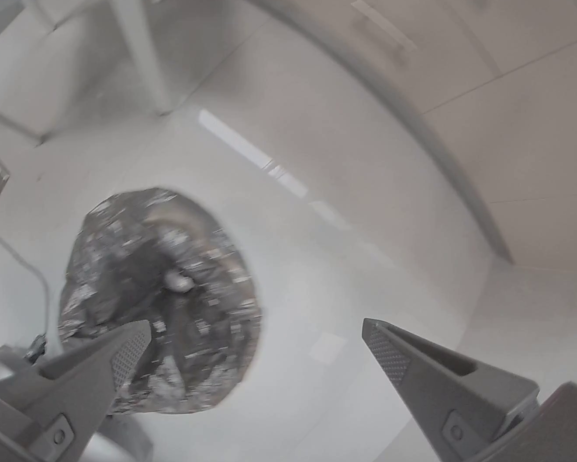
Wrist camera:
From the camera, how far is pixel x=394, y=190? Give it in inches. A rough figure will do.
25 inches

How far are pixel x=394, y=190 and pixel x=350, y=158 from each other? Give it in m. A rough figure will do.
0.17 metres

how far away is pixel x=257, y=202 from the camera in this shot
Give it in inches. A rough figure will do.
20 inches

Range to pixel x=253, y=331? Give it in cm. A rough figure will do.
25 centimetres

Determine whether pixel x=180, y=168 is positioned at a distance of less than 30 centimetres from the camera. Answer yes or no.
no

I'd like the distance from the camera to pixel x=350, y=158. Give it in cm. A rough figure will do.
58 centimetres

